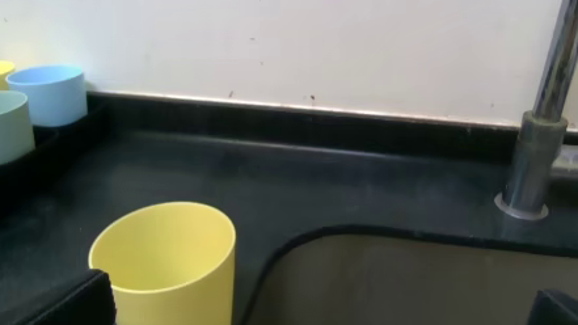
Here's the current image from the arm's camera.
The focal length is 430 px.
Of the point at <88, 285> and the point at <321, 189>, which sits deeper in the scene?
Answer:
point at <321, 189>
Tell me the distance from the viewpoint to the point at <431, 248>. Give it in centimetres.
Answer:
36.8
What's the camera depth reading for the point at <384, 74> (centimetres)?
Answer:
46.7
